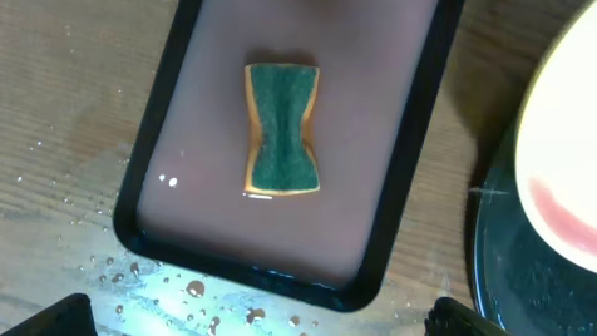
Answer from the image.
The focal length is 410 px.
The z-distance from the camera to the spot at pixel 42,271 is 29 centimeters.
In this photo, of the spot at pixel 498,107 and the spot at pixel 154,310, the one closer to the camera is the spot at pixel 154,310.
The spot at pixel 255,164 is at a depth of 29 centimeters.
